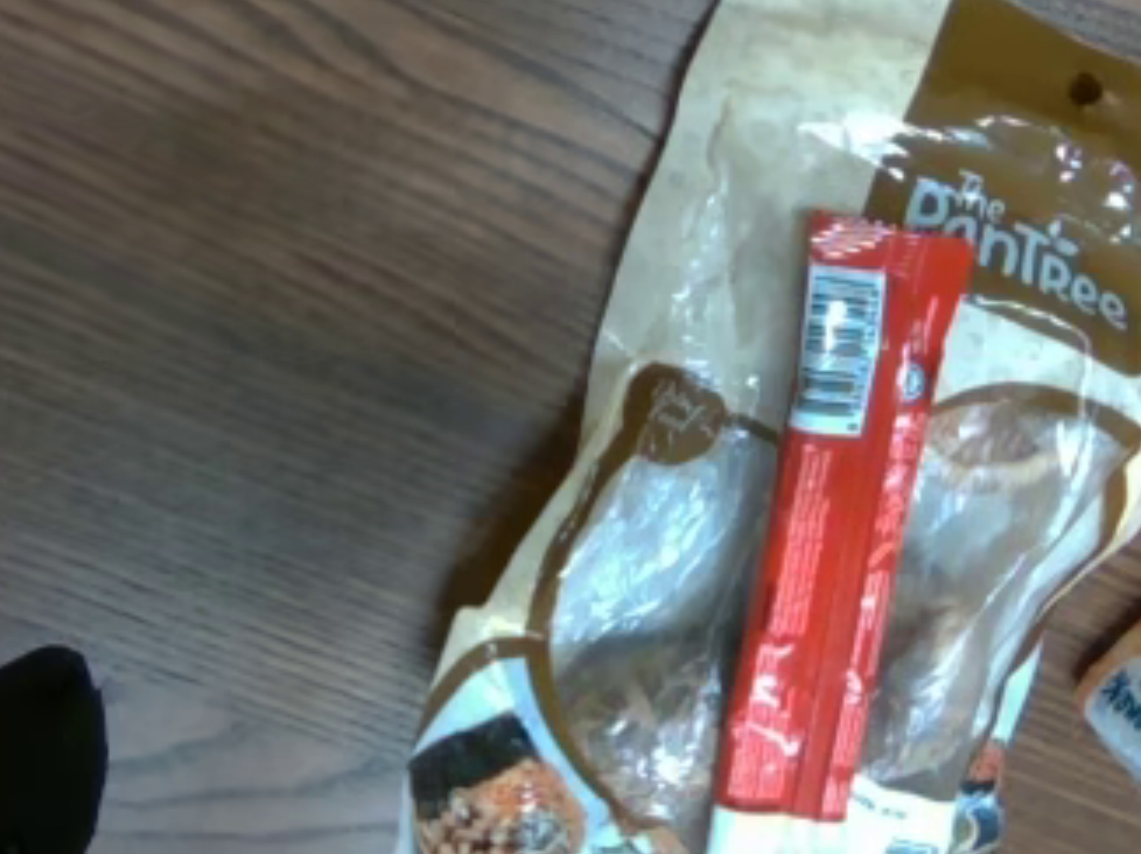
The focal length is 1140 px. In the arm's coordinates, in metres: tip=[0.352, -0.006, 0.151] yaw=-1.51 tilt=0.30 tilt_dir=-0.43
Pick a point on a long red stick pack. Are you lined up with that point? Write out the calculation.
Long red stick pack: pixel (827, 589)
Spot straight below the gripper: (574, 324)
Gap right in the image ≈ 0.049 m
Gap up in the image ≈ -0.048 m
Image right, in the arm's axes = (cos(yaw), sin(yaw)) = (cos(-1.51), sin(-1.51)) = (0.061, -0.998)
Image up, in the arm's axes = (-sin(yaw), cos(yaw)) = (0.998, 0.061)
Move = gap right · image right + gap up · image up = 0.049 · (0.061, -0.998) + (-0.048) · (0.998, 0.061) = (-0.045, -0.052) m
New position = tip + move = (0.352, -0.006) + (-0.045, -0.052) = (0.307, -0.058) m
Length of the move = √((-0.045)² + (-0.052)²) = 0.069 m
Lined up (within 0.02 m)? 0.069 ≥ 0.02, so no
